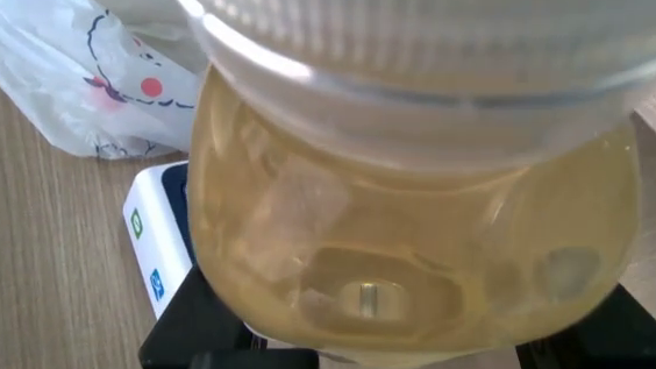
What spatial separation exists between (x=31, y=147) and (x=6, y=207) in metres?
0.051

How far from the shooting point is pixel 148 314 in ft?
0.815

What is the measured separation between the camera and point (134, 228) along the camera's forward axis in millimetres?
258

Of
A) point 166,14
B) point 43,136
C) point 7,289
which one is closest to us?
point 7,289

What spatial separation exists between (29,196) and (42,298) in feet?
0.237

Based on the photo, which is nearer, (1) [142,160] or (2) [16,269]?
(2) [16,269]

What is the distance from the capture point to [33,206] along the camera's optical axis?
25.4cm

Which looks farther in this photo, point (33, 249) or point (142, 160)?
point (142, 160)

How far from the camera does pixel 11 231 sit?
241 millimetres

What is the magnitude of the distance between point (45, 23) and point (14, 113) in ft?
0.236

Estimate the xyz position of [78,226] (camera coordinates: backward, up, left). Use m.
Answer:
(-0.260, -0.028, 0.168)

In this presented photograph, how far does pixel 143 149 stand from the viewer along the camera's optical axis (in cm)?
29.5

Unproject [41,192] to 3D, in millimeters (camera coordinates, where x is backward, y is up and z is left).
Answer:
(-262, -6, 193)

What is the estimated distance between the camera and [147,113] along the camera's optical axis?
0.277 metres

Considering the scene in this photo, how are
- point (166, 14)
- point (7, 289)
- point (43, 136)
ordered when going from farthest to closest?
point (166, 14), point (43, 136), point (7, 289)

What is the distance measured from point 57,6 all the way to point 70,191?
0.125 meters

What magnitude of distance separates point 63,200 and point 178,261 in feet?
0.362

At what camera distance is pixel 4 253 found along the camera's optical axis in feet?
0.763

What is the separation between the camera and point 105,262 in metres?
0.255

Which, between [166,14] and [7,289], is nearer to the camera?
[7,289]

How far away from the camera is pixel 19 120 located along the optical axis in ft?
0.927

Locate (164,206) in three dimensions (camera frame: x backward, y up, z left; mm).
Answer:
(-236, -14, 100)

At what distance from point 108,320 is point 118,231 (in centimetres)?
6.2
